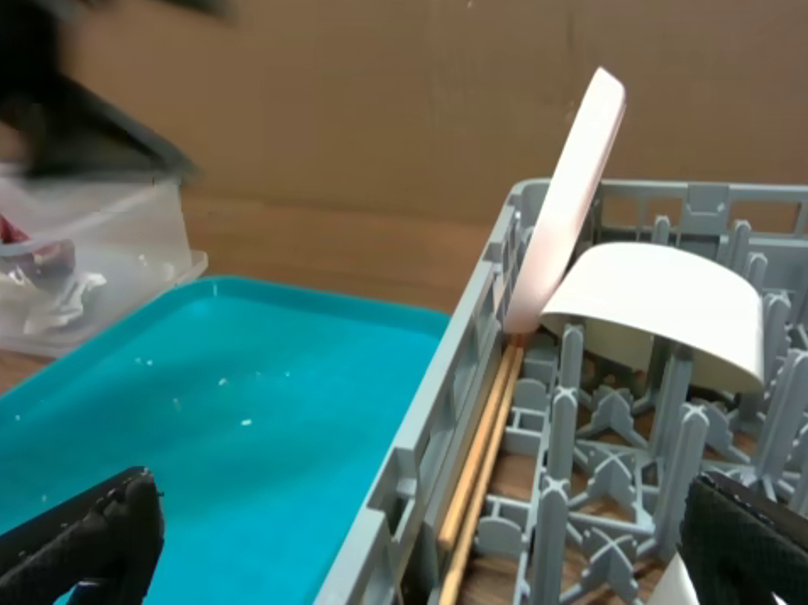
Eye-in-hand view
[request] From the hand camera, give the chopstick at <456, 568>'s vertical offset from the gripper centerline.
1) down 5.2 inches
2) up 5.2 inches
[reply] 1
[request] Would moving the gripper 6 inches in its pointing direction leave it still before the teal tray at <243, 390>?
1) Yes
2) No
[reply] 1
[request] By how much should the gripper move forward to bring its tips level with the chopstick at <456, 568>?
1) 6.5 inches
2) 3.7 inches
[reply] 2
[request] Which direction, left or right, aligns the end effector with the teal tray?
1) right
2) left
[reply] 2
[request] Would you need to slide right to line up with the chopstick at <456, 568>?
1) Yes
2) No
[reply] 1
